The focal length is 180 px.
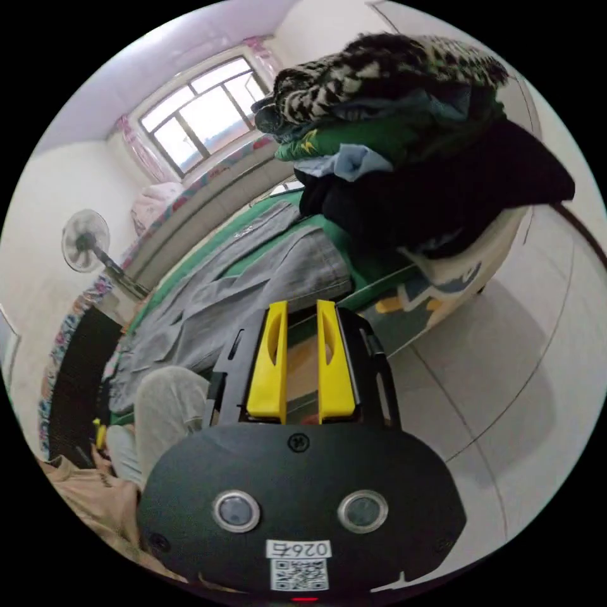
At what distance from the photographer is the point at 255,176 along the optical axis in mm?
1034

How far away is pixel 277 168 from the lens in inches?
40.66

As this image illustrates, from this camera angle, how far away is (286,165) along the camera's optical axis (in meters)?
1.026

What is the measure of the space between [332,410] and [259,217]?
58.4 centimetres

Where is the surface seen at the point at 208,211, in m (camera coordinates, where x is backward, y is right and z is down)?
(-1.108, -0.743, -0.737)

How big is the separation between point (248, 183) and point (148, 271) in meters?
1.205

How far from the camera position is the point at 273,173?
1.051 m

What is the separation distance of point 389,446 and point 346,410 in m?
0.021

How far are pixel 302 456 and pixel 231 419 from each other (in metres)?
0.030

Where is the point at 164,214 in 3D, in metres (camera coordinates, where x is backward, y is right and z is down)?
(-0.999, -1.101, -0.736)

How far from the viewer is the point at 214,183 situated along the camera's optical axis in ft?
3.226

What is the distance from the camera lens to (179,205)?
3.290 ft

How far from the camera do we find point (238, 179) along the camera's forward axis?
101.9 cm

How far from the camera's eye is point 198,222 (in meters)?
1.143

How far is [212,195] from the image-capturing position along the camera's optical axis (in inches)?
40.84

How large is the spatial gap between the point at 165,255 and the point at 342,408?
1760mm

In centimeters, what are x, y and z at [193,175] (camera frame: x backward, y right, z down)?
(-205.5, -183.8, -217.4)
